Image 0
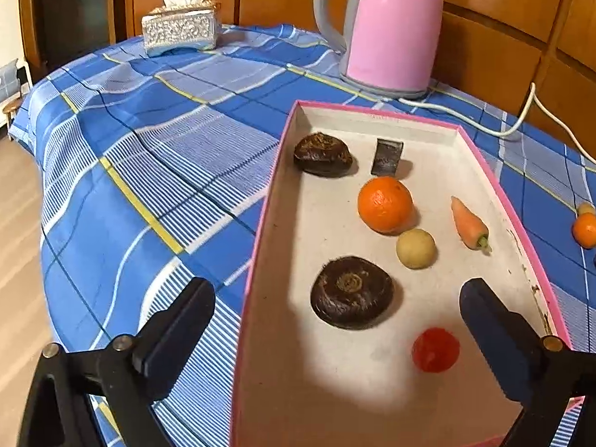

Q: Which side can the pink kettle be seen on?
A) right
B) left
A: A
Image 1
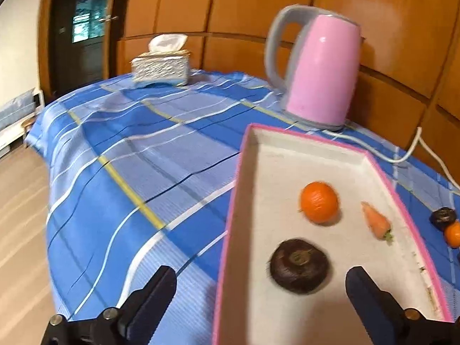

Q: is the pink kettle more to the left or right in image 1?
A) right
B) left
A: A
